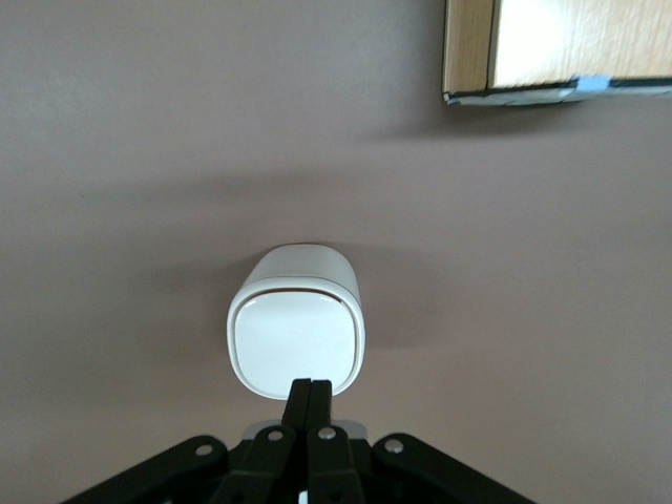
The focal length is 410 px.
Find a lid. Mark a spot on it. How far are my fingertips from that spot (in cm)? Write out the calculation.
Where the fingertips would meet: pixel (315, 391), depth ≈ 15.5 cm
Lid: pixel (292, 335), depth ≈ 38.5 cm
Ahead = object depth − fingertip depth = 38.5 − 15.5 = 23.0 cm
Right of the fingertips ≈ -3.6 cm
Down from the fingertips ≈ 2.5 cm
Straight-line distance = √(ahead² + right² + down²) = √(23.0² + (-3.6)² + 2.5²) = 23.4 cm
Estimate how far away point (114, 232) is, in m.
0.492
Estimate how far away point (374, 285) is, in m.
0.515
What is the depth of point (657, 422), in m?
0.588
